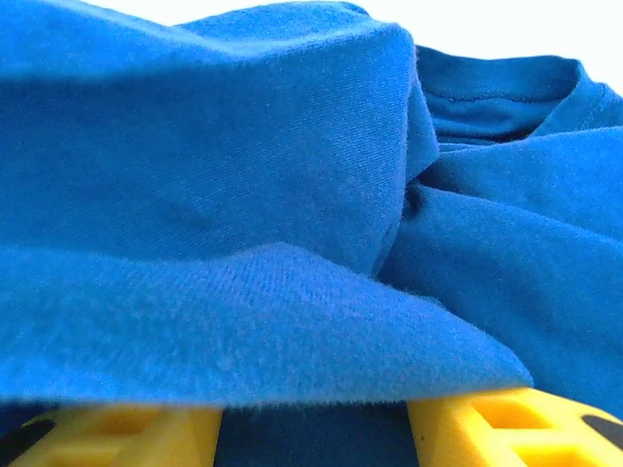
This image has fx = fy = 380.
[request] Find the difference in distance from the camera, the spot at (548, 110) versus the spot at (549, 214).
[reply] 6.9 cm.
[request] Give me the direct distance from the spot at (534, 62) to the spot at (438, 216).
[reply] 12.8 cm.
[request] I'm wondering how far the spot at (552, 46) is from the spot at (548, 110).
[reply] 4.7 cm.
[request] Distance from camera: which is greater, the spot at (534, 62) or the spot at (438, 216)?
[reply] The spot at (534, 62).
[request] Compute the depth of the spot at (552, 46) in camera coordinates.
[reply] 20.6 cm.
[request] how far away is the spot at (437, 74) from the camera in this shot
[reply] 21.1 cm.
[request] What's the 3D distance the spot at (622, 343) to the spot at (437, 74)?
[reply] 16.6 cm.
